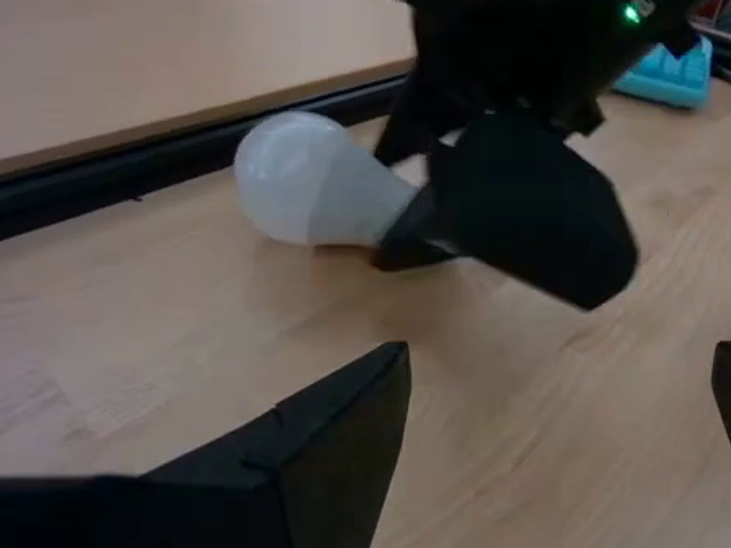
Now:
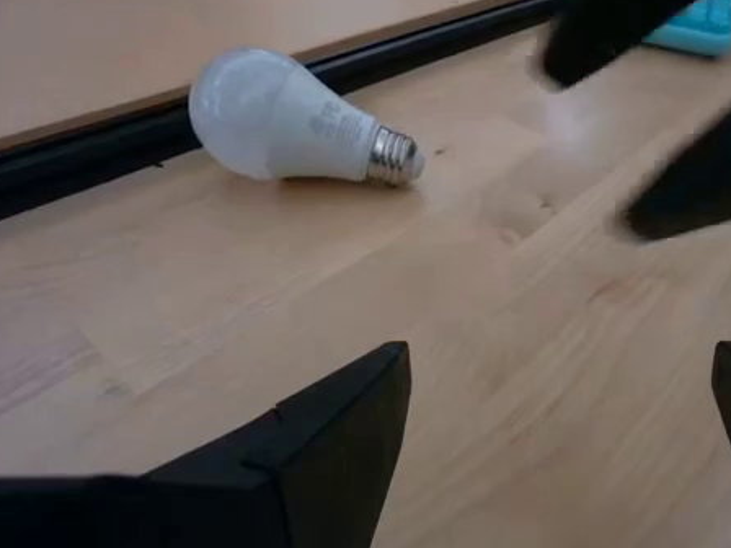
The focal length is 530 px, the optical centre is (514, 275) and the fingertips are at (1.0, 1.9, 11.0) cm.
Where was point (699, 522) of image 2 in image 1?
out of view
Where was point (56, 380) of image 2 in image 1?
[14, 423]
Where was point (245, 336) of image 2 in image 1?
[215, 380]
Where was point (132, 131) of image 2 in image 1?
[119, 163]
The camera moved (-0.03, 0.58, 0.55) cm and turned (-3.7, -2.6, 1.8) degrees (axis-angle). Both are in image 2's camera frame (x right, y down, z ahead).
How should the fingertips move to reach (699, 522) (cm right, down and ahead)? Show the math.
Same point in image 1: out of view, so can't triangulate
Depth: about 14.5 cm
Right of the camera = (x - centre x) * depth / focal length = (699 - 514) * 14.5 / 530 = 5.1 cm
Down from the camera = (y - centre y) * depth / focal length = (522 - 275) * 14.5 / 530 = 6.8 cm
From the fingertips = (right, down, depth) - fingertips = (5.1, 6.8, 14.5) - (1.0, 1.9, 11.0) = (4.1, 4.9, 3.5) cm
Between the fingers? no
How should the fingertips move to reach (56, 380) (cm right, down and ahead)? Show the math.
Same point in image 1: (14, 423)
Lens distortion: small
With the camera's turn undone = (14, 423) rotated by (3.7, 2.6, -1.8) degrees = (69, 396)
Shift in y = 396 - 380 = 16 px
Pixels from centre = 396 - 275 = 121 px
Depth = (focal length * move down - pixels from centre * move ahead) / shift = (530 * 0.58 - 121 * 0.55) / 16 = (307.4 - 66.55) / 16 = 240.85 / 16 = 15.1 cm
Right of the camera: about -13.3 cm
Down from the camera: about 3.0 cm
From the fingertips = (right, down, depth) - fingertips = (-13.3, 3.0, 15.1) - (1.0, 1.9, 11.0) = (-14.3, 1.1, 4.1) cm
Between the fingers? no
